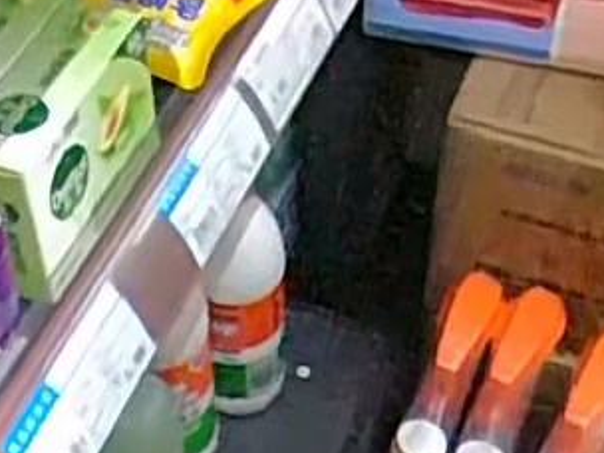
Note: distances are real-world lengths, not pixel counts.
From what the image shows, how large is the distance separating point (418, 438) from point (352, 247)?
22.6 centimetres

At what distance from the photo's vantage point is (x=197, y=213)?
1.648 feet

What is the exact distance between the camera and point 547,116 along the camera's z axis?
799mm

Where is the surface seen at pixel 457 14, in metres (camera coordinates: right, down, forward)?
(0.104, -0.142, 0.815)

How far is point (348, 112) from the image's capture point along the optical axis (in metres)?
0.900

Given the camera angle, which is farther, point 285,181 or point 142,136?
point 285,181

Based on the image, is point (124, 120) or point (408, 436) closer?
point (124, 120)

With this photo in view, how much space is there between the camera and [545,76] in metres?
0.823

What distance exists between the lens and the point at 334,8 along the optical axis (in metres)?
0.635

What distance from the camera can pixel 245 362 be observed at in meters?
0.903

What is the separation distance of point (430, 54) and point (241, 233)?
0.597 ft

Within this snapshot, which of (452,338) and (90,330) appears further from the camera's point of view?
(452,338)

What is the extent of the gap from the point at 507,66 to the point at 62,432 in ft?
1.630

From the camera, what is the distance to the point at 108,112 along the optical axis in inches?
17.38

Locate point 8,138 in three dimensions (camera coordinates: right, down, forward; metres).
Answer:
(-0.096, -0.029, 0.393)

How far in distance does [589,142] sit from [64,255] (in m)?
0.436

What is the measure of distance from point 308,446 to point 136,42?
56.3 cm

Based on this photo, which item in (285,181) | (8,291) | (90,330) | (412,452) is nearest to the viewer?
(8,291)

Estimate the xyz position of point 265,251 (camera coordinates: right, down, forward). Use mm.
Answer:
(-26, 17, 854)

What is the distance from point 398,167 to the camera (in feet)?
3.031

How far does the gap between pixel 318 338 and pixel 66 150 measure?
0.579m

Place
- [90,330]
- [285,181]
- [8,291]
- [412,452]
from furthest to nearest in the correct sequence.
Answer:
[285,181]
[412,452]
[90,330]
[8,291]

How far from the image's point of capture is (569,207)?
0.790 m
